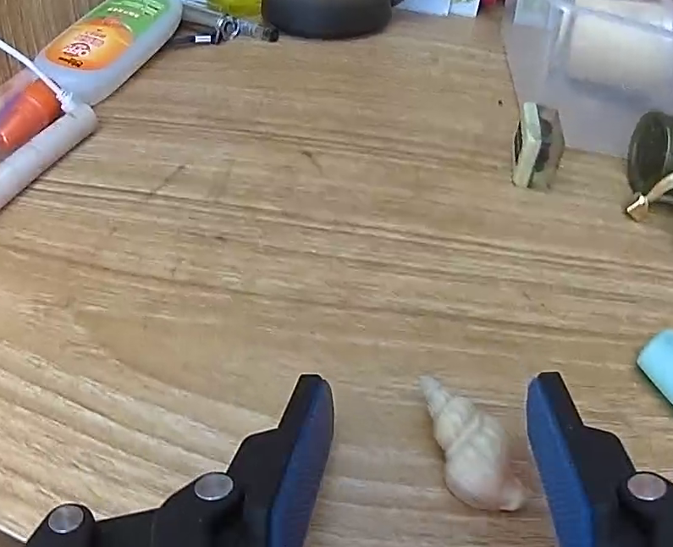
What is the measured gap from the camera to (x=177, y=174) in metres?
0.207

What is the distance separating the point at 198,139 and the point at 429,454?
0.167 m

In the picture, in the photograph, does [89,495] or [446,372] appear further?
[446,372]

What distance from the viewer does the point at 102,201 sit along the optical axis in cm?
19.5

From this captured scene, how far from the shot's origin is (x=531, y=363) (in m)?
0.149

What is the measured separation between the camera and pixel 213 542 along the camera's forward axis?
6.9 centimetres

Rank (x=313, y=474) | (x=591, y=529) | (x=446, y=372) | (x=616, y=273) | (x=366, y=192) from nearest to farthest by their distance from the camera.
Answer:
(x=591, y=529)
(x=313, y=474)
(x=446, y=372)
(x=616, y=273)
(x=366, y=192)

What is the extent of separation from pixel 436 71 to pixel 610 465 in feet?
0.830

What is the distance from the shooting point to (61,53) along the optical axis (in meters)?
0.230

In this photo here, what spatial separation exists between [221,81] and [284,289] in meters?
0.149

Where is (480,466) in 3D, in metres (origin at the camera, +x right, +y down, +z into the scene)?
(0.034, 0.048, 0.118)

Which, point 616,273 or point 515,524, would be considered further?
point 616,273

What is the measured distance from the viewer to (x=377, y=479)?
12.6cm

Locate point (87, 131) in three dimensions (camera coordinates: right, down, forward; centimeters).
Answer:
(-12.0, -6.4, 22.0)

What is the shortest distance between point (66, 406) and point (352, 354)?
8.8cm

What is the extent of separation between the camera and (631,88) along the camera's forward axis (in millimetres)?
197

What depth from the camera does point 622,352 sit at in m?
0.151

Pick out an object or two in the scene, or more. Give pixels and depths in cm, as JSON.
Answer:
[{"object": "shell", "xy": [476, 448], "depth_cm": 12.1}, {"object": "desk", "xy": [264, 251], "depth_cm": 17.9}]
